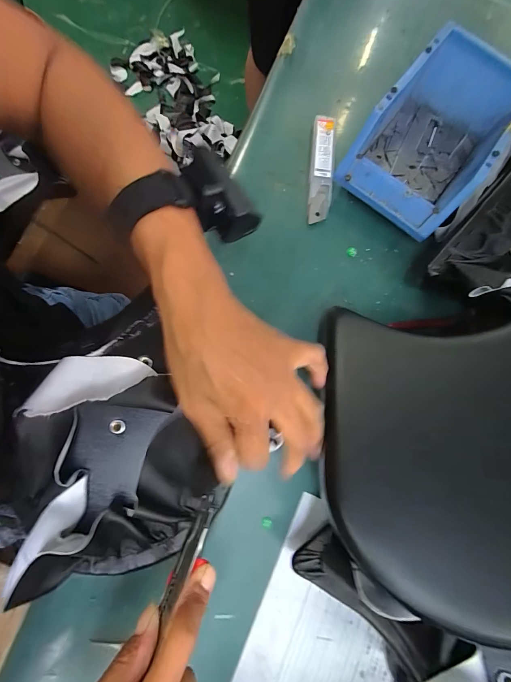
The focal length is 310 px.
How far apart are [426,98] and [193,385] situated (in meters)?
0.422

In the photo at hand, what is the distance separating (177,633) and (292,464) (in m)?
0.109

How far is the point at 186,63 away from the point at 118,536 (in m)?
1.485

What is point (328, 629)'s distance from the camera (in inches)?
11.21

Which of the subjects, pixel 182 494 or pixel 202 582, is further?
pixel 182 494

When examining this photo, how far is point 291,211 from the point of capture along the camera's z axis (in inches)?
13.22

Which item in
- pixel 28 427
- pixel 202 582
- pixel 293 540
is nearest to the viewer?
pixel 202 582

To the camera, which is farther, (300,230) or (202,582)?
(300,230)

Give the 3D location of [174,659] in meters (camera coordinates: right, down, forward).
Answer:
(-0.042, 0.161, 0.164)

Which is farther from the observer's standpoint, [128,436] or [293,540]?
[293,540]

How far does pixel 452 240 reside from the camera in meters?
0.289

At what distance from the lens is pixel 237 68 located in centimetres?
115.2

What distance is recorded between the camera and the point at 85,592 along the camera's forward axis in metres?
0.343

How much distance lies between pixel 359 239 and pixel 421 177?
10.8cm

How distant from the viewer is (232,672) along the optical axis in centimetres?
27.3

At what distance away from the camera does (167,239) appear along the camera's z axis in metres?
0.183

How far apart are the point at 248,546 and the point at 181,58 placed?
1.520 meters

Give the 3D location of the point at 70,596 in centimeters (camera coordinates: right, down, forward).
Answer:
(-19.9, 27.2, 33.8)

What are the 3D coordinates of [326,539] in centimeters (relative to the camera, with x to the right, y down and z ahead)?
(5.7, 16.0, 26.0)

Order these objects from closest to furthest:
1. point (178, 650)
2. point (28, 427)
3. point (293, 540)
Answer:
point (178, 650) → point (28, 427) → point (293, 540)

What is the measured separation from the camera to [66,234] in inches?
22.75

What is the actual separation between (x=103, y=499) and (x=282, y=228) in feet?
0.987

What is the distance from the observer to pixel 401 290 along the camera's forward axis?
33.4 centimetres
